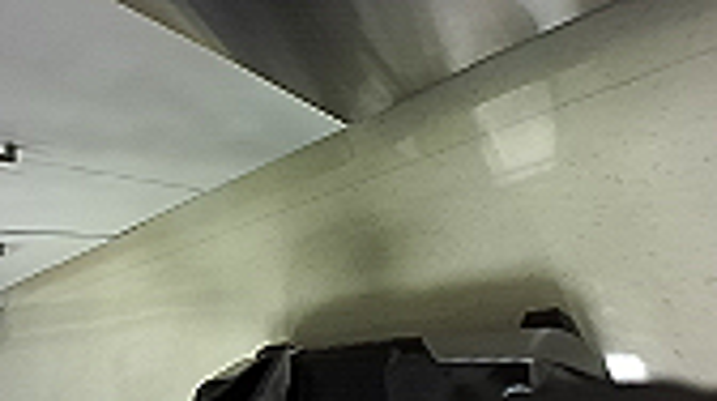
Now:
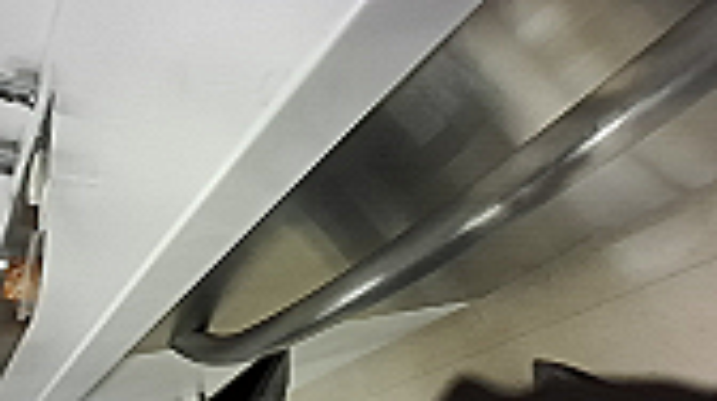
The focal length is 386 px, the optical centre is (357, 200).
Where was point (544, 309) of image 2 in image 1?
[413, 146]
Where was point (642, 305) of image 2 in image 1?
[499, 147]
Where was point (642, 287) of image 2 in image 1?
[504, 131]
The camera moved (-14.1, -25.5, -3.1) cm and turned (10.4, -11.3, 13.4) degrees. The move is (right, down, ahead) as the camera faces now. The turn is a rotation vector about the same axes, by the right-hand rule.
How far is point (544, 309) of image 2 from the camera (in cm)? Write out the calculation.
In image 1: (413, 146)
Lens distortion: small
Corrected for the turn = (413, 146) rotated by (-10.4, 11.3, -13.4) degrees = (486, 194)
Parallax in y = 194 − 309 = -115 px
Pixels from centre = 194 − 200 = -6 px
Depth = (focal length × move down − pixels from centre × move ahead) ÷ parallax = (386 × (-25.5) − (-6) × (-3.1)) ÷ (-115) = (-9843 − 18.6) ÷ (-115) = -9861.6 ÷ (-115) = 85.8 cm
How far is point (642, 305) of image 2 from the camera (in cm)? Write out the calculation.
In image 1: (499, 147)
Lens distortion: small
Corrected for the turn = (499, 147) rotated by (-10.4, 11.3, -13.4) degrees = (580, 172)
Parallax in y = 172 − 305 = -133 px
Pixels from centre = 172 − 200 = -28 px
Depth = (focal length × move down − pixels from centre × move ahead) ÷ parallax = (386 × (-25.5) − (-28) × (-3.1)) ÷ (-133) = (-9843 − 86.8) ÷ (-133) = -9929.8 ÷ (-133) = 74.7 cm
